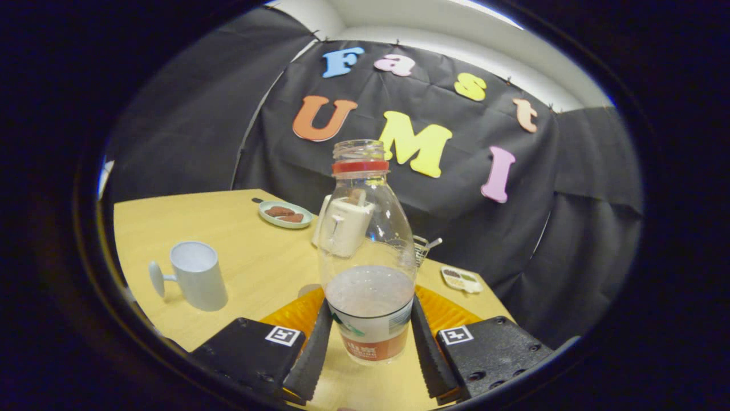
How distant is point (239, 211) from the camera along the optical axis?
56.0 cm

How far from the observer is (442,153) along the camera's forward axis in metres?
0.766

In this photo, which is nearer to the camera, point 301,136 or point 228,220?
point 228,220

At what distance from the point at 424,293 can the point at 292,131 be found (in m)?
1.028

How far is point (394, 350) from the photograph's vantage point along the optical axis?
10.9 cm

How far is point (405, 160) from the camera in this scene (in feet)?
2.585

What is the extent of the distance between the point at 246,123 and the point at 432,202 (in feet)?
3.837

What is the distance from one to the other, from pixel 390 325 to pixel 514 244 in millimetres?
991

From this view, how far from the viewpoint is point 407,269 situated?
9.9cm

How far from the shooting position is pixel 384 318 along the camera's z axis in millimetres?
93

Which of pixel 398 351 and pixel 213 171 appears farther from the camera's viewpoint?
pixel 213 171

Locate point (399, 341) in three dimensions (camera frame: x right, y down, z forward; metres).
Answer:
(0.022, 0.113, 0.108)

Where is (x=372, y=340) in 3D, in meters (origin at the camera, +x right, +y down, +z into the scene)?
(0.002, 0.098, 0.097)

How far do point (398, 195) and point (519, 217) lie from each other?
648 mm

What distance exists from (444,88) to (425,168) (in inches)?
22.87

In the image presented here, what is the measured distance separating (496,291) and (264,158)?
1.564m

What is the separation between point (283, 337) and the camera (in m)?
0.060

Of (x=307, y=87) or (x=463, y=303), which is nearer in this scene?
(x=463, y=303)

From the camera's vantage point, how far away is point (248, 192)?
77.4 centimetres

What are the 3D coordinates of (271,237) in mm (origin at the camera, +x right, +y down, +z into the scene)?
(-290, 85, 491)

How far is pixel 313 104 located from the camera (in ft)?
2.720

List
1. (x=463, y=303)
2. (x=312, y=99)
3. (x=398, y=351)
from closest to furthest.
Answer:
1. (x=398, y=351)
2. (x=463, y=303)
3. (x=312, y=99)

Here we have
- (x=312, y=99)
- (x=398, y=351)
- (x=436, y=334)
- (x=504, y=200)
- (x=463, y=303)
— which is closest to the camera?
(x=436, y=334)
